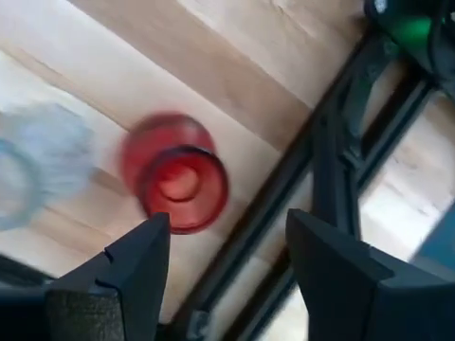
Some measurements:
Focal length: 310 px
Am I, at my fingertips, closer than 7.8 in to the round red vase? (Y/N) Answer: Y
